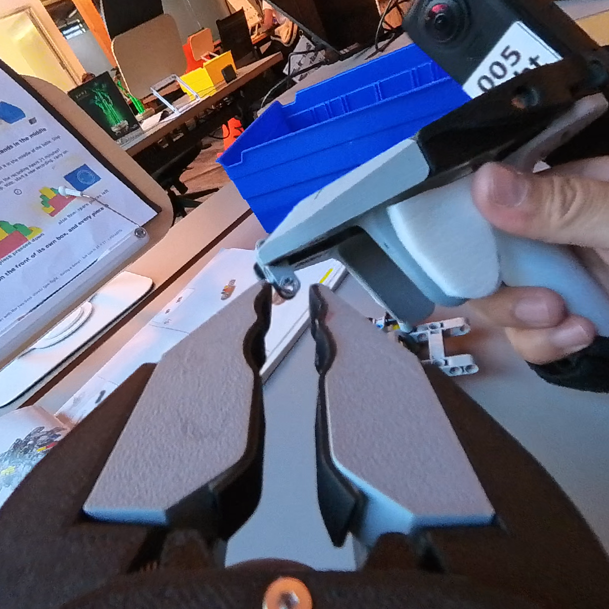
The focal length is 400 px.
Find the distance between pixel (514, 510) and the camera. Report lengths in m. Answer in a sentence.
In this image, the depth of pixel (514, 510) is roughly 0.064 m.

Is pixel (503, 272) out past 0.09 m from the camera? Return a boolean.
True

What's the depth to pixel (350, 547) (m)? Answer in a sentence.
Looking through the camera, pixel (350, 547) is about 0.183 m away.

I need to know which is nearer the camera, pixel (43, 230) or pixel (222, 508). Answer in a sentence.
Of pixel (43, 230) and pixel (222, 508), the shallower in depth is pixel (222, 508).

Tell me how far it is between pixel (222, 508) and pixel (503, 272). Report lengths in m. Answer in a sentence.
Pixel (503, 272) lies at a distance from pixel (222, 508) of about 0.145 m.

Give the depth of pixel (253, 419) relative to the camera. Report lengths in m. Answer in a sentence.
The camera depth at pixel (253, 419) is 0.079 m.

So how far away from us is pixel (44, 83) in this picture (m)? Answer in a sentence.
Pixel (44, 83) lies at roughly 0.467 m from the camera.

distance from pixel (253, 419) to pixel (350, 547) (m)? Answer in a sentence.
Pixel (253, 419) and pixel (350, 547) are 0.141 m apart.

